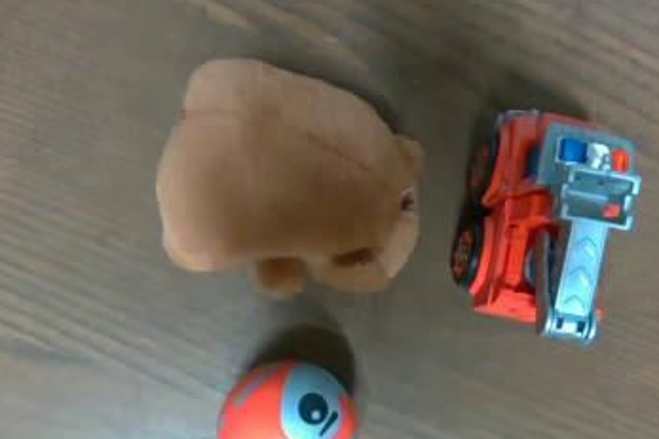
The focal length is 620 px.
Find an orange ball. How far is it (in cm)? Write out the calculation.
Position in the image: (285, 434)
Endpoints: (219, 433), (354, 433)
Size in pixels = 354 − 219 = 135 px
Physical size ≈ 5.4 cm
Depth = focal length × physical size ÷ size in pixels = 620 × 5.4 ÷ 135 = 24.8 cm
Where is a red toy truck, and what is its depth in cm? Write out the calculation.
Position in the image: (551, 189)
Endpoints: (519, 320), (570, 119)
Size in pixels = √((570 − 519)² + (320 − 119)²) = 207 px
Physical size ≈ 8.3 cm
Depth = focal length × physical size ÷ size in pixels = 620 × 8.3 ÷ 207 = 24.9 cm
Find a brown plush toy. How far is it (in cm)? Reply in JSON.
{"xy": [289, 170], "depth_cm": 21.4}
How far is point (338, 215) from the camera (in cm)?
22.4
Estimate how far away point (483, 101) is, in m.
0.32
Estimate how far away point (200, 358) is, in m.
0.29
